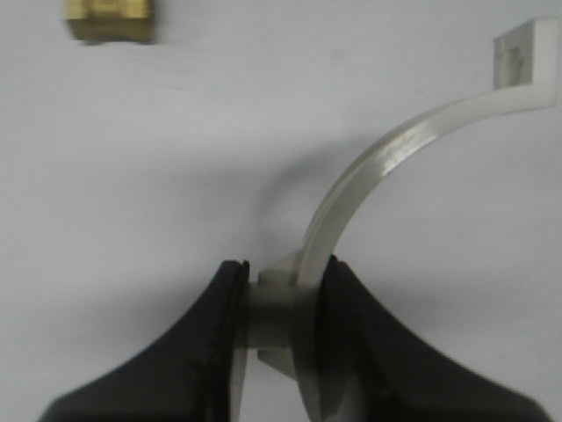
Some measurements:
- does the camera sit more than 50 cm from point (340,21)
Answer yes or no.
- no
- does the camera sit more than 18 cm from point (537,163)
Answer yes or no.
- yes
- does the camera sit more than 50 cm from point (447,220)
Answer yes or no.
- no
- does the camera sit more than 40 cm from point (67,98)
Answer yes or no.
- no
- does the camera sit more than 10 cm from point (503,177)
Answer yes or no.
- yes
